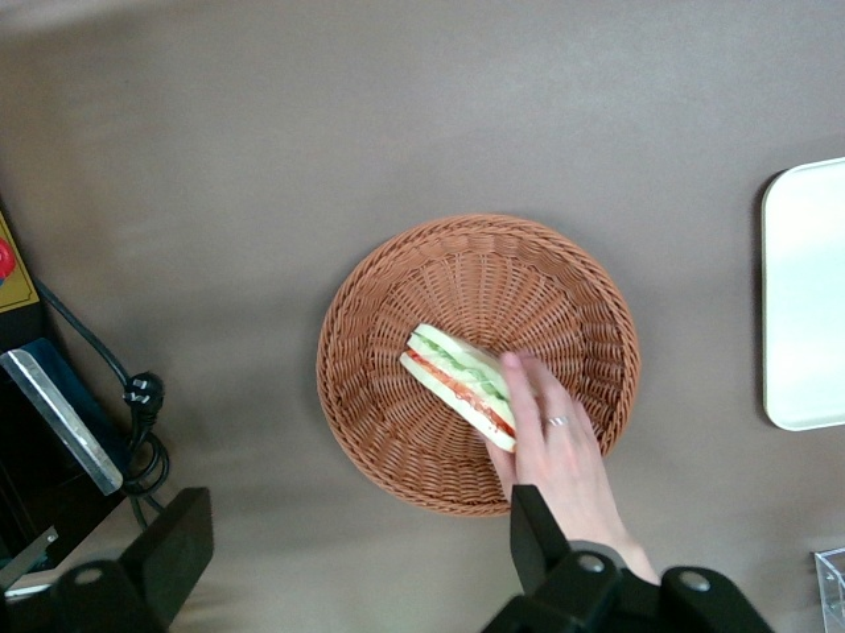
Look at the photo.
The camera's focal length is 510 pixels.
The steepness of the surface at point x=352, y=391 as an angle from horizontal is 61 degrees.
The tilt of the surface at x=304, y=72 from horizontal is 0 degrees.
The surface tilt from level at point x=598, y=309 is 61 degrees.
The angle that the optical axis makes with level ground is 75 degrees.
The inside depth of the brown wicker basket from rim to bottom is 4 cm.
